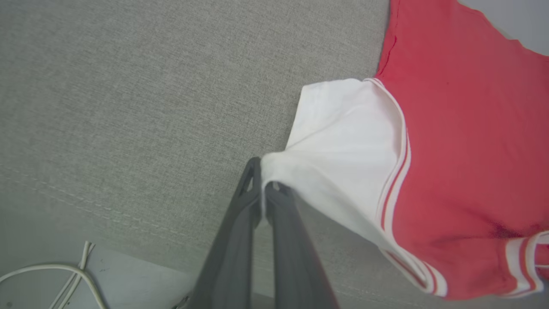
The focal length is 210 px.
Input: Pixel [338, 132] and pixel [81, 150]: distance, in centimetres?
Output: Roughly 17.9 centimetres in a straight line.
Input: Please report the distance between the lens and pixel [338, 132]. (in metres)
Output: Estimated at 0.165 metres.
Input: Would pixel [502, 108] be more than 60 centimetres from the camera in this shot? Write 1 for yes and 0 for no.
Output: 0
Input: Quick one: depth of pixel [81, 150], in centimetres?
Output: It's roughly 13.2 centimetres from the lens.
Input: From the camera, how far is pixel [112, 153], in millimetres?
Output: 135 millimetres or so.
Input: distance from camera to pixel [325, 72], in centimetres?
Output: The depth is 18.4 centimetres.
